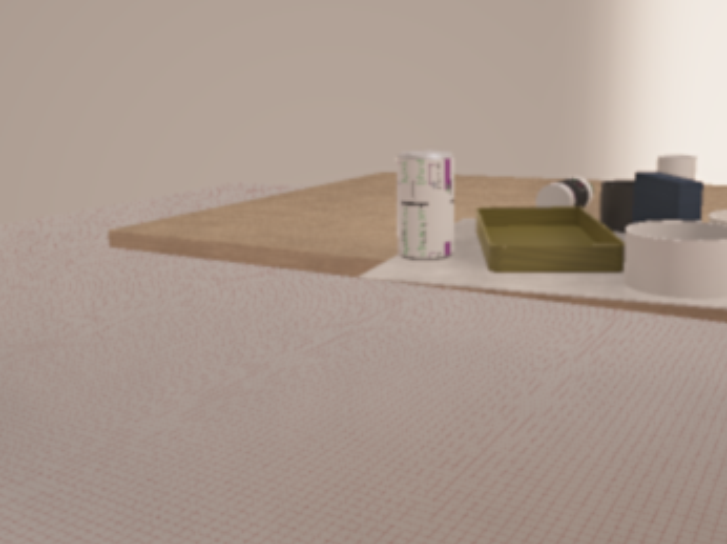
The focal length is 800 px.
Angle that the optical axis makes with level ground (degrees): 13
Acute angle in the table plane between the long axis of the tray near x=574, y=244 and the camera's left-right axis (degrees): 85
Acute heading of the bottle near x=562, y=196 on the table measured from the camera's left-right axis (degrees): 57
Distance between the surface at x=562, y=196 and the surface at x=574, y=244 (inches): 8
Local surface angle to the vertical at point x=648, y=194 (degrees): 0
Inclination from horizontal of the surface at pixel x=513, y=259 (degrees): 90
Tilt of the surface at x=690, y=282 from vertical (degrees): 1
